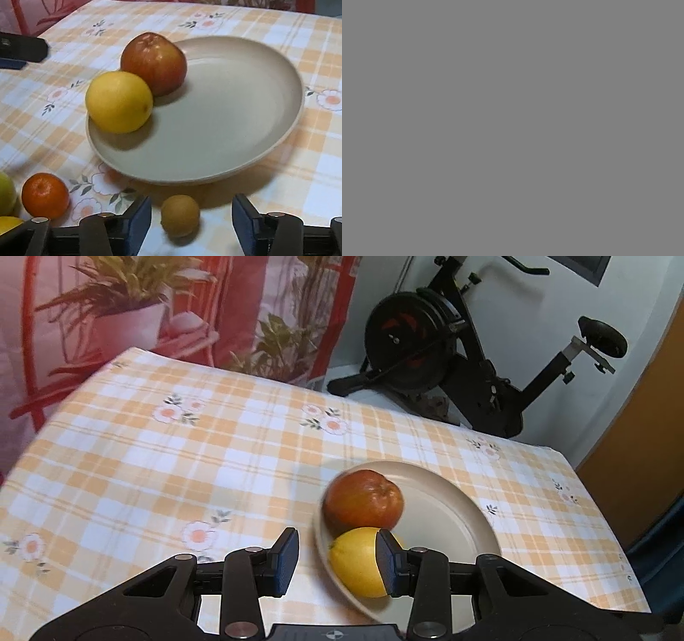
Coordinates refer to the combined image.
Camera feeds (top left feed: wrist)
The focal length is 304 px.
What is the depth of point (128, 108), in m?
0.244
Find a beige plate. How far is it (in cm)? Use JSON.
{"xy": [238, 107], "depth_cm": 27.1}
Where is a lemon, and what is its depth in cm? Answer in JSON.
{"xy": [118, 103], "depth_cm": 24.2}
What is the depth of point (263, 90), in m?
0.277
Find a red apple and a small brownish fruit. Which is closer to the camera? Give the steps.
Red apple: at (154, 64), depth ≈ 26.9 cm
Small brownish fruit: at (180, 216), depth ≈ 18.0 cm
Comparison: 18.0 < 26.9
Closer to the camera: small brownish fruit
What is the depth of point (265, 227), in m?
0.096
